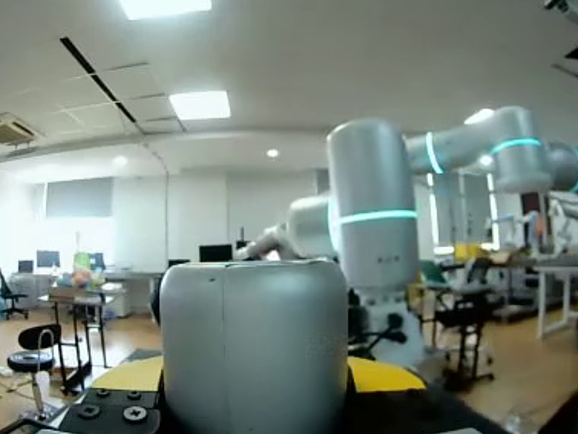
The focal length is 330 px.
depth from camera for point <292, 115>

approximately 3.79 m

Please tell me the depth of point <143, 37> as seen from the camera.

approximately 2.02 m

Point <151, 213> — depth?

approximately 4.74 m

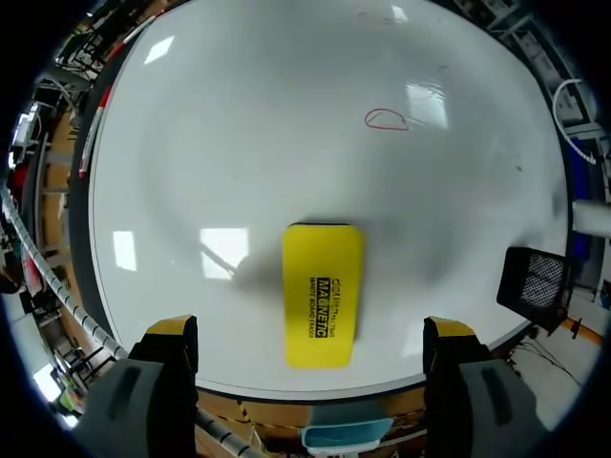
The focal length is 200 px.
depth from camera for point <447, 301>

approximately 0.15 m

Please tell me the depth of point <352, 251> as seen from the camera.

approximately 0.12 m

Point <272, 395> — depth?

approximately 0.16 m

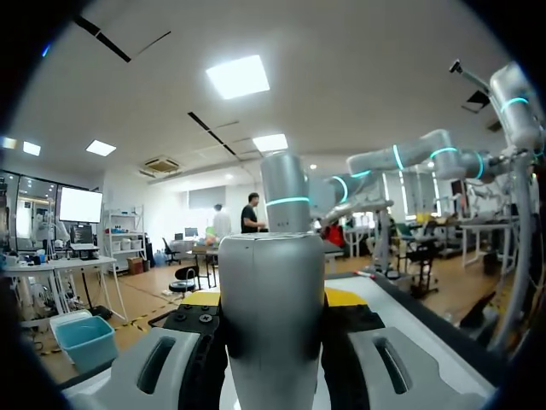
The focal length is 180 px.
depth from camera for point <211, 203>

approximately 5.26 m

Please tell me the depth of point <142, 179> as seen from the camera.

approximately 4.12 m

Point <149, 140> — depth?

approximately 2.44 m

